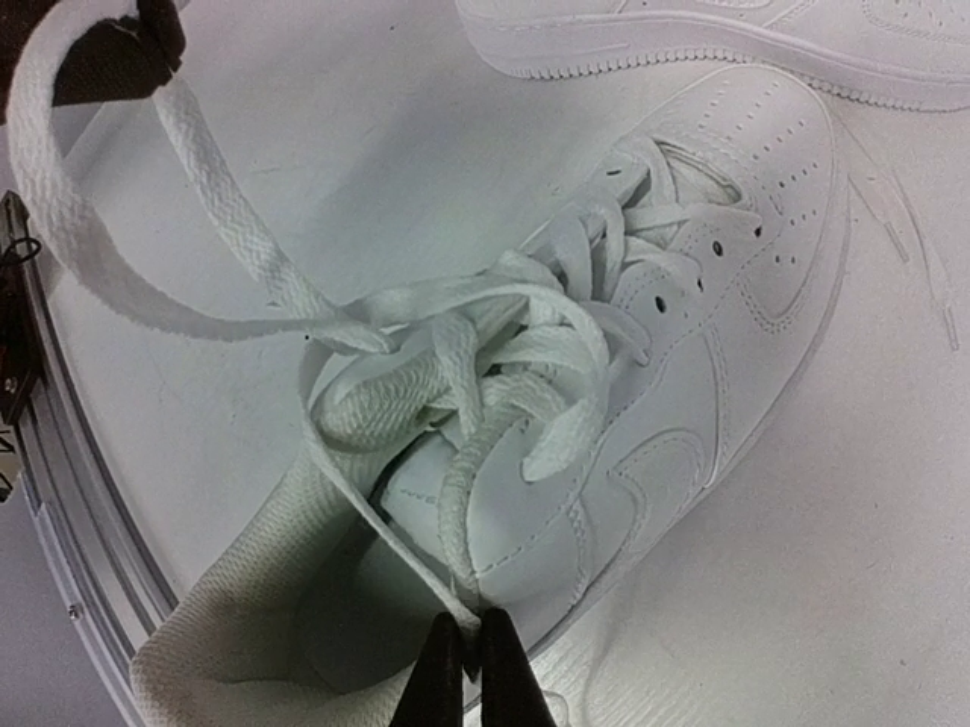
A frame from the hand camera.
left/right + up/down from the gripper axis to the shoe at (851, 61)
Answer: right 16.0 centimetres, up 13.5 centimetres
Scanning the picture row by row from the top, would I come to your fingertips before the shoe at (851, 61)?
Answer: no
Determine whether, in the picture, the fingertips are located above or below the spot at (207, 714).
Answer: above
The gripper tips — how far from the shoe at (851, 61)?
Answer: 25.0 centimetres
